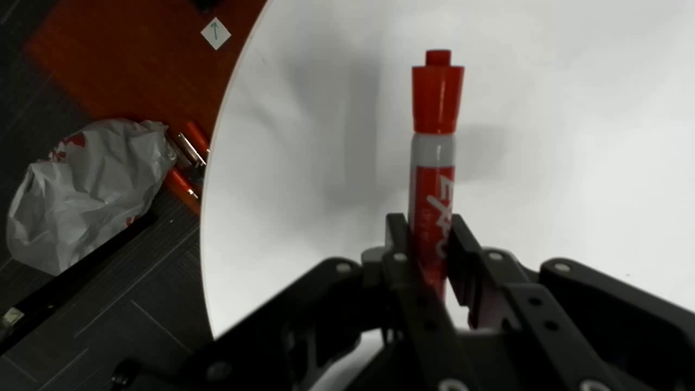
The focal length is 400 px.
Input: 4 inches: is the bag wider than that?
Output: yes
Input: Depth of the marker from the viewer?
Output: roughly 5.5 inches
